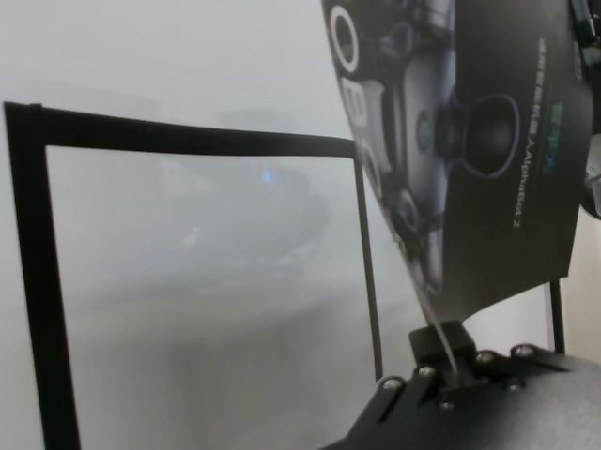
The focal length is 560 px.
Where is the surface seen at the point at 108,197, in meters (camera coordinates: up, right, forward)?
(0.017, -0.088, 0.251)

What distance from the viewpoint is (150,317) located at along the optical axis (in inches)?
10.59

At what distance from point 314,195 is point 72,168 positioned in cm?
19.5

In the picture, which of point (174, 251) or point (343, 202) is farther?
point (343, 202)

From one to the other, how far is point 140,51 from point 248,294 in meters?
0.145

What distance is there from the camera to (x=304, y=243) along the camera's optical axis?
15.33 inches

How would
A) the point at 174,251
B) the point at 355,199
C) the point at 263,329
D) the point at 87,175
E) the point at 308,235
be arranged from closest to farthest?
the point at 87,175
the point at 174,251
the point at 263,329
the point at 308,235
the point at 355,199

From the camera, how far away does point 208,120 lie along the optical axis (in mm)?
308

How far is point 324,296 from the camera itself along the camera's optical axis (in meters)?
0.410

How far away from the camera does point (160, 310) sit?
274 mm

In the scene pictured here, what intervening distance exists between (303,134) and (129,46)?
151 millimetres

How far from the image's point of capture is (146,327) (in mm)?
267

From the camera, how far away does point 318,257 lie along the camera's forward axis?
405 mm

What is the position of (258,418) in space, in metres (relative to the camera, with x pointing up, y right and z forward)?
(-0.109, -0.029, 0.337)

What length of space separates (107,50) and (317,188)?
187 millimetres

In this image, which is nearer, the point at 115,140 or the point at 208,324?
the point at 115,140

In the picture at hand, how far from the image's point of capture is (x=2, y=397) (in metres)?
0.209

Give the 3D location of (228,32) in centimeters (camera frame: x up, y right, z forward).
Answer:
(11.6, -4.5, 32.5)

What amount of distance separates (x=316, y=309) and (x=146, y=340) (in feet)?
0.516

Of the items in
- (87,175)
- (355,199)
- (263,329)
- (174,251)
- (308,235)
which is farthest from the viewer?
(355,199)

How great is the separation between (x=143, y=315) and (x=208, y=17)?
165mm

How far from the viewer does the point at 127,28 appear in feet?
0.865

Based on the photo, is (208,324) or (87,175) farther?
(208,324)
